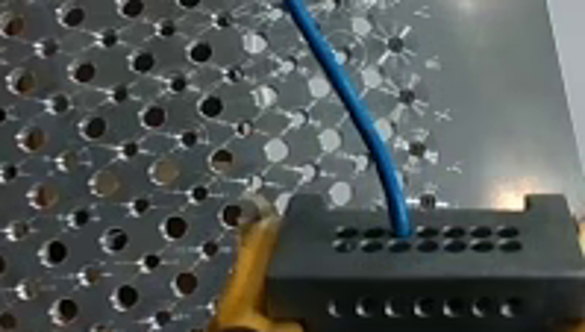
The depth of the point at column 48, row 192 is 32.1 cm.
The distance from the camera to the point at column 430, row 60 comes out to 32.6 cm.
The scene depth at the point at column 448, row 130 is 32.5 cm.
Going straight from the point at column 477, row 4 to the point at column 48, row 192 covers 16.8 cm.
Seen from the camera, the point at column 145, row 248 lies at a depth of 31.9 cm.
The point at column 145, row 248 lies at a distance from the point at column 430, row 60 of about 12.2 cm.
